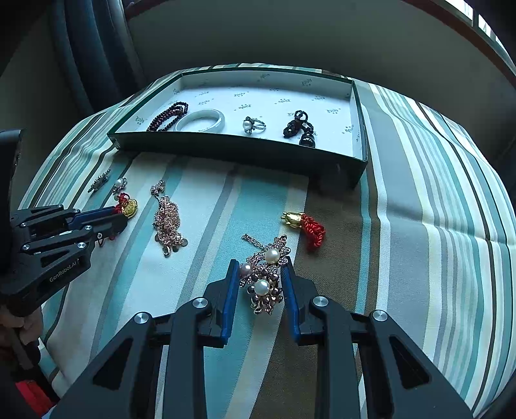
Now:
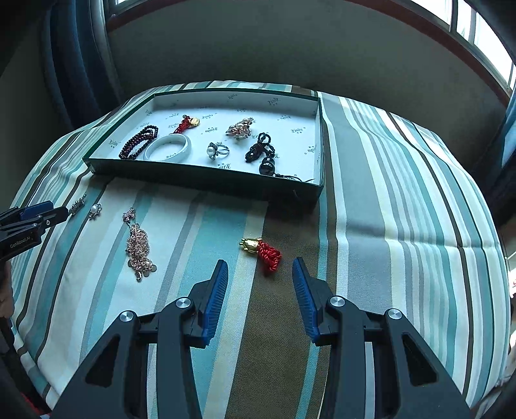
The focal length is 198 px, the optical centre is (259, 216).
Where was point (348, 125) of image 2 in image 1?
[381, 110]
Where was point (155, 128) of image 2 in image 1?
[185, 104]
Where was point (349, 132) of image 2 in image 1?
[383, 117]
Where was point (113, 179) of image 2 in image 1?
[139, 153]
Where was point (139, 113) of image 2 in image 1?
[166, 92]
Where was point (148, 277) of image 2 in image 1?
[178, 252]
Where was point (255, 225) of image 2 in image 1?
[297, 199]
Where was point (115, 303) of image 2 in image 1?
[139, 280]
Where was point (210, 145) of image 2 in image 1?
[246, 119]
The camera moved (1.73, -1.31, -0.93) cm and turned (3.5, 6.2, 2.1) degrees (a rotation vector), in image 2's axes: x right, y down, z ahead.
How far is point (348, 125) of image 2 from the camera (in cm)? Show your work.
In image 1: (381, 110)
Lens distortion: too large to triangulate
Depth by eye ≈ 31.9 cm
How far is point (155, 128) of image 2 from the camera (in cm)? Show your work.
In image 1: (185, 104)
Lens distortion: too large to triangulate
Depth by eye ≈ 26.8 cm
